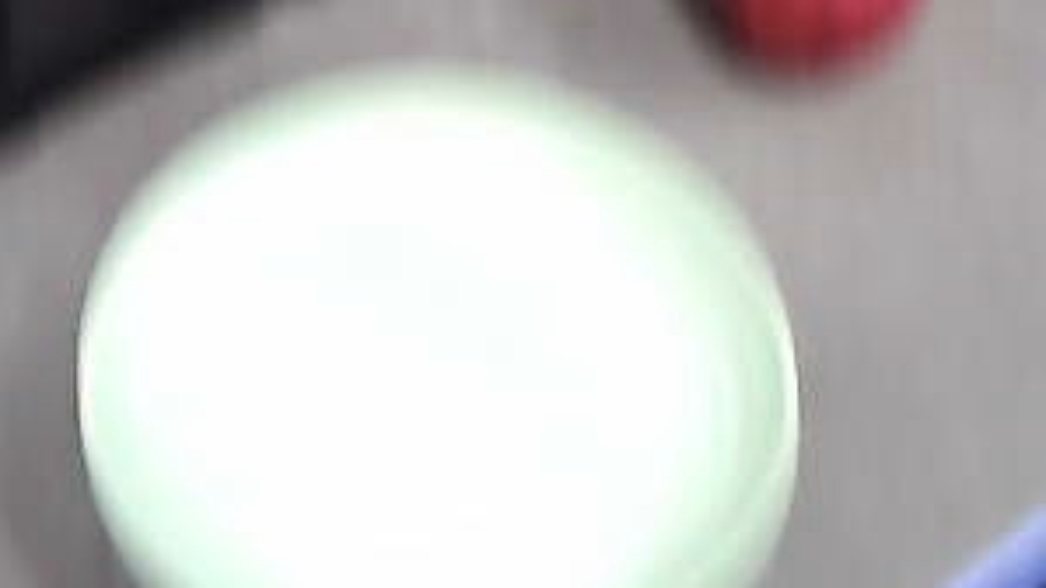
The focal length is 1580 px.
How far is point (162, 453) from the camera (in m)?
0.445
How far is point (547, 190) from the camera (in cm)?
48.9
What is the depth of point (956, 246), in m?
0.495
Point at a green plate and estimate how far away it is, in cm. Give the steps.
Position in the image: (439, 351)
Edge pixels: (82, 400), (795, 400)
Size in pixels = 795 - 82 = 713 px
Real size ≈ 19.8 cm
Depth = focal length * real size / size in pixels = 1580 * 19.8 / 713 = 43.9 cm
